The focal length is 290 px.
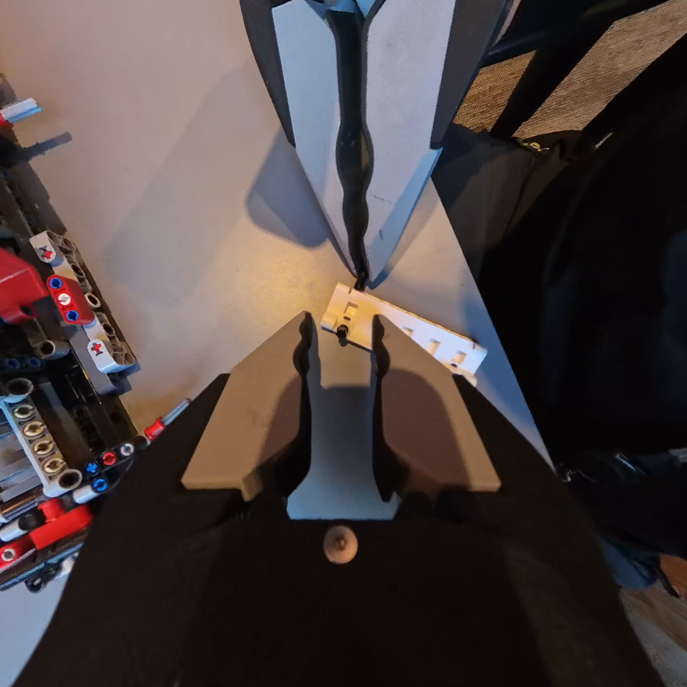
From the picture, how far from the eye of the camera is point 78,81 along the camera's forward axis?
151mm

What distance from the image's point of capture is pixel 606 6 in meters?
0.198

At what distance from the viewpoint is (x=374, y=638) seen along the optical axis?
1.58 inches

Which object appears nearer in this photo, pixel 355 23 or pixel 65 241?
pixel 355 23

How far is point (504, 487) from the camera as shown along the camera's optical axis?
0.062m

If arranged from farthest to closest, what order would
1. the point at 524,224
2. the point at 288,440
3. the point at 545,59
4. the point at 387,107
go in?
1. the point at 545,59
2. the point at 524,224
3. the point at 387,107
4. the point at 288,440

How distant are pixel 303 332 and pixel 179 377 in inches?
3.25

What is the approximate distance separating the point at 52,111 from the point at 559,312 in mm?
311

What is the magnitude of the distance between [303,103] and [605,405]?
0.222 m

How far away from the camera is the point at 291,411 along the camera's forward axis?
0.080 meters

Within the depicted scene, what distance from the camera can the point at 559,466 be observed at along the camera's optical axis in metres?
0.202

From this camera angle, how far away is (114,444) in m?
0.135

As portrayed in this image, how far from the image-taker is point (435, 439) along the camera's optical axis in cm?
7.2

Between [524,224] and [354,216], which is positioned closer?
[354,216]

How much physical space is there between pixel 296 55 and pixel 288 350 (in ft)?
0.348

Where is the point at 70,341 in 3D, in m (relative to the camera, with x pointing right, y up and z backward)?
(-0.130, 0.001, -0.137)

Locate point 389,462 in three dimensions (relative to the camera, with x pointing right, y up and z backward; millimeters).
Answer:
(11, -29, -71)

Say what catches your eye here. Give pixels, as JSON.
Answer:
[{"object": "white lego panel", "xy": [427, 340]}]
